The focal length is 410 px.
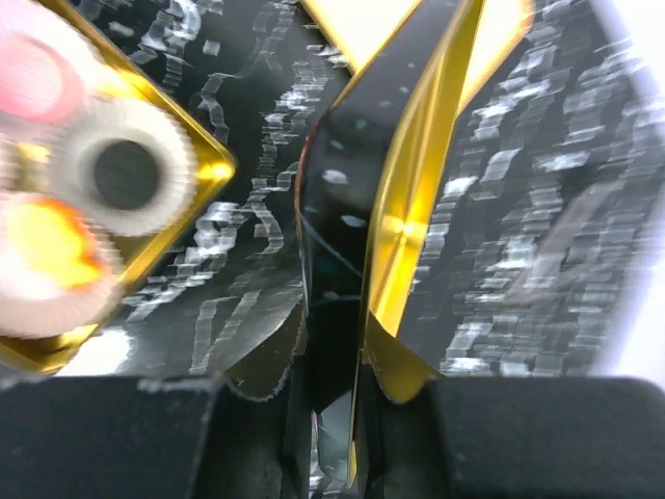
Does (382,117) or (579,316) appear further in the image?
(579,316)

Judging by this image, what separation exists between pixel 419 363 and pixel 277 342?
35mm

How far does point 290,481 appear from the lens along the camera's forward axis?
7.0cm

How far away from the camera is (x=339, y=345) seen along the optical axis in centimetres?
10.1

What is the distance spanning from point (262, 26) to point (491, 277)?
1.145ft

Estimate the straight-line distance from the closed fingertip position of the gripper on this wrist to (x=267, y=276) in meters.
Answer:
0.194

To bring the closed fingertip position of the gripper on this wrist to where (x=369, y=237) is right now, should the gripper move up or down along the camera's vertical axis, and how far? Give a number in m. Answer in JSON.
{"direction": "up", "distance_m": 0.023}

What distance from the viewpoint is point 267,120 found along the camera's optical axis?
32.6 cm

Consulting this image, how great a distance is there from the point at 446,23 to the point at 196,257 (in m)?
0.254

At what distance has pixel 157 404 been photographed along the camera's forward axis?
33 millimetres

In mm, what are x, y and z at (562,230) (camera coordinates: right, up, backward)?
(297, 31, -530)

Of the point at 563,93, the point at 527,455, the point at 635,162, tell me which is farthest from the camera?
the point at 635,162

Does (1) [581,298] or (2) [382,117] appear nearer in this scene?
(2) [382,117]

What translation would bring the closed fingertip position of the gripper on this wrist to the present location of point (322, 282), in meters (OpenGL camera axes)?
(-0.001, 0.013, 0.059)

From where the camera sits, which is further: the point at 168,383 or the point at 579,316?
the point at 579,316

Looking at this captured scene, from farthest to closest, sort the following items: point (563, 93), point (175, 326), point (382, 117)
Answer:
point (563, 93)
point (175, 326)
point (382, 117)

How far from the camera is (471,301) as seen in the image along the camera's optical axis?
454 millimetres

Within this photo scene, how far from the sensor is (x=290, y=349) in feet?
0.315

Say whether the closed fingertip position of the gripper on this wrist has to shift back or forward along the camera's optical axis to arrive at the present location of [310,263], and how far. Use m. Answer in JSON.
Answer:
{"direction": "back", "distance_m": 0.061}

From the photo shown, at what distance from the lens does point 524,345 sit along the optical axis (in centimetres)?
50.7

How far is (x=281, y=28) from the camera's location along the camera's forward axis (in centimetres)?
32.5

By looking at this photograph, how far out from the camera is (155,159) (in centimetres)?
27.1

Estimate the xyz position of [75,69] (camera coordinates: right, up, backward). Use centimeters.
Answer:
(-15.9, 11.3, -24.5)

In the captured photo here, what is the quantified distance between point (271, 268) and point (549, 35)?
44.6 centimetres

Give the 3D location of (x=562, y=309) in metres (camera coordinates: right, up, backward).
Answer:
(0.304, -0.074, -0.542)

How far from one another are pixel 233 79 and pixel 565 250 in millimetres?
464

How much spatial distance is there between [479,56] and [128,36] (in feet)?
1.110
